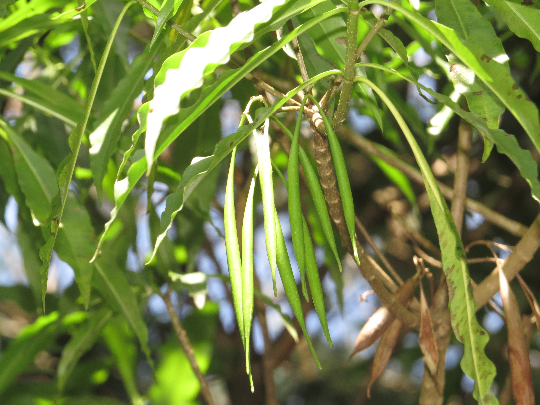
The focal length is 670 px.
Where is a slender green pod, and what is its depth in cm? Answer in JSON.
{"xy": [248, 269], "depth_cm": 34.6}
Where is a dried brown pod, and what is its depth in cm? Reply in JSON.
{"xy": [428, 335], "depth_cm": 46.3}
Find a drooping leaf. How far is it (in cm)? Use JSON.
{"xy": [218, 155], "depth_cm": 37.6}
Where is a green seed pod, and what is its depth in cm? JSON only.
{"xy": [341, 179], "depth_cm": 37.1}
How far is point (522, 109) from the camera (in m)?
0.342
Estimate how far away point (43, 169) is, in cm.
59.4
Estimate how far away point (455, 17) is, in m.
0.421
